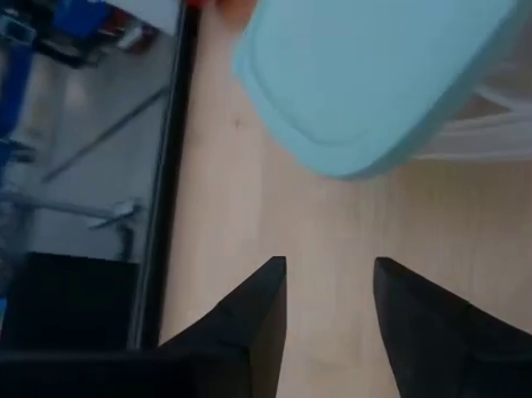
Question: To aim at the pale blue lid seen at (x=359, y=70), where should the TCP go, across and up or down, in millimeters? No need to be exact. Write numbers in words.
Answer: thirteen millimetres right and fifty-seven millimetres up

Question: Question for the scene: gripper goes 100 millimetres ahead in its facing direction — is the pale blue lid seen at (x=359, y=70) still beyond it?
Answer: no

